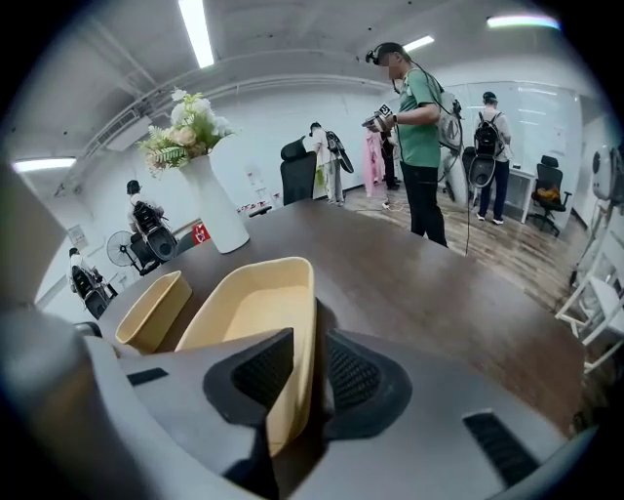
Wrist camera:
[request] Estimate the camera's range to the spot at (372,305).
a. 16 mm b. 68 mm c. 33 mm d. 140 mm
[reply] d
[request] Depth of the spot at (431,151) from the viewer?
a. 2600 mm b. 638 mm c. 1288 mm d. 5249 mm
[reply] b
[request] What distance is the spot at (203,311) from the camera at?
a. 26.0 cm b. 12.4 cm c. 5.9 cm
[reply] b
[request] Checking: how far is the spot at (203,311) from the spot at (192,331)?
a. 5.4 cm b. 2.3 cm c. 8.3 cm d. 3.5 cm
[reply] b
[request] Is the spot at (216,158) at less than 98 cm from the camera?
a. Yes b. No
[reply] b
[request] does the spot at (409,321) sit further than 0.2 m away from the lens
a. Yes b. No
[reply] b
